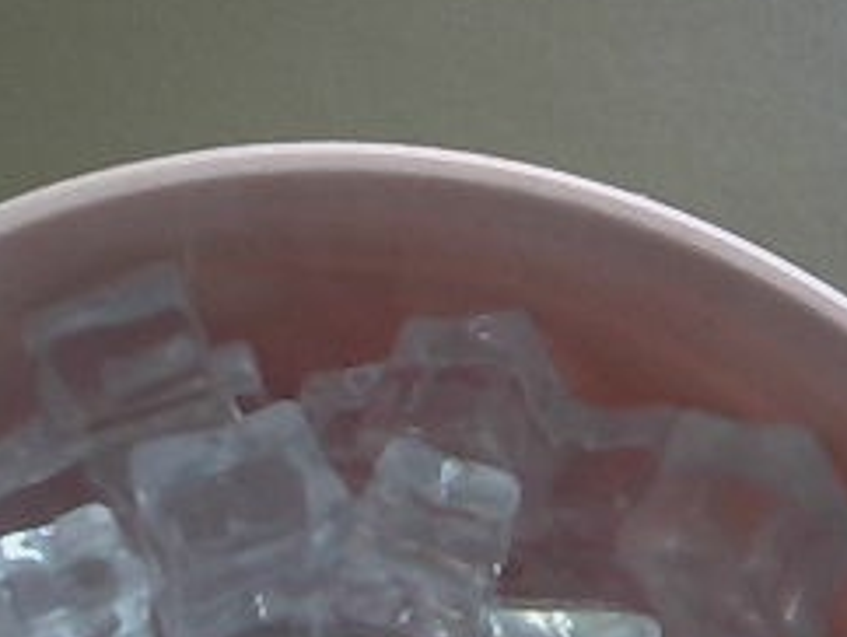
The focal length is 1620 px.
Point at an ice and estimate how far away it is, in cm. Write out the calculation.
Position in the image: (743, 537)
Endpoints: (648, 494), (840, 580)
Apparent size = √((840 - 648)² + (580 - 494)²) = 210 px
True size ≈ 2.6 cm
Distance = focal length × true size / apparent size = 1620 × 2.6 / 210 = 20.1 cm
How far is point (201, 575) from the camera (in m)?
0.210
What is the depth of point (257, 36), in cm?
28.2
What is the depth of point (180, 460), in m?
0.214
